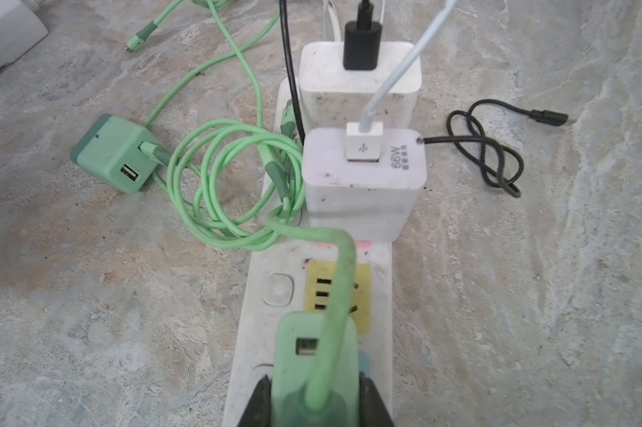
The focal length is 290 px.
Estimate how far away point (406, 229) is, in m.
0.199
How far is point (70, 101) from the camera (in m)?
0.255
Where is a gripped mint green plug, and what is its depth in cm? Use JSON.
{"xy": [106, 153], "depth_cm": 19.3}
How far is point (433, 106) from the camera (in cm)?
23.8
